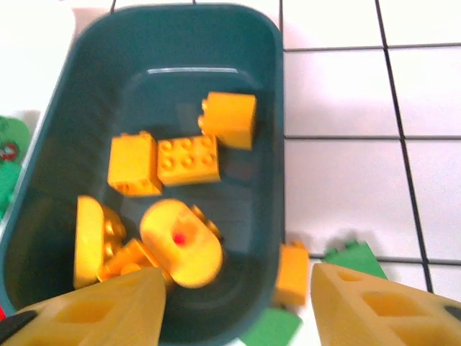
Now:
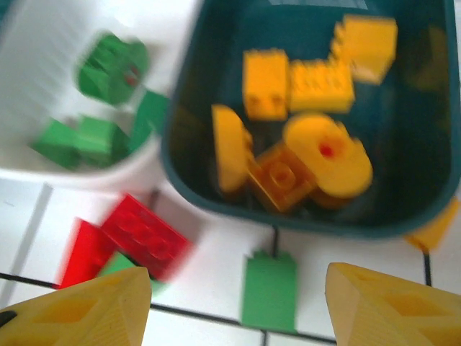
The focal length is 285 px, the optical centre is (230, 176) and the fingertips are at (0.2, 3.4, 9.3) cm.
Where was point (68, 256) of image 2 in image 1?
out of view
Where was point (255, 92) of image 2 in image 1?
[117, 178]
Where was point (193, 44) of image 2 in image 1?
[40, 139]
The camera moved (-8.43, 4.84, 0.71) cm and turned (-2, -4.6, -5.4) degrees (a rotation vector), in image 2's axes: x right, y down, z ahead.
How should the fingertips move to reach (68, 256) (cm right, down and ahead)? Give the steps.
Same point in image 1: out of view, so can't triangulate
Estimated depth: about 18.9 cm
Right of the camera = (x - centre x) * depth / focal length = (68 - 230) * 18.9 / 285 = -10.7 cm
Down from the camera = (y - centre y) * depth / focal length = (256 - 176) * 18.9 / 285 = 5.3 cm
Offset = (right, down, depth) - fingertips = (-10.7, 5.3, 18.9) - (0.2, 3.4, 9.3) = (-10.9, 1.9, 9.6) cm
Between the fingers? no
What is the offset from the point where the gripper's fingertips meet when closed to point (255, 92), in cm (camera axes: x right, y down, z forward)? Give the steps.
Same point in image 1: (117, 178)
Lens distortion: small
With the camera's turn undone = (117, 178) rotated by (2, 4.6, 5.4) degrees = (143, 159)
Parallax in x = 143 - 255 = -112 px
Pixels from centre = 143 - 230 = -87 px
Depth = (focal length * move right - pixels from centre * move ahead) / parallax = (285 * (-8.43) - (-87) * 0.71) / (-112) = (-2402.55 - (-61.77)) / (-112) = -2340.78 / (-112) = 20.9 cm
Right of the camera = (x - centre x) * depth / focal length = (255 - 230) * 20.9 / 285 = 1.8 cm
Down from the camera = (y - centre y) * depth / focal length = (92 - 176) * 20.9 / 285 = -6.2 cm
Offset = (right, down, depth) - fingertips = (1.8, -6.2, 20.9) - (0.2, 3.4, 9.3) = (1.6, -9.6, 11.6) cm
Between the fingers? no
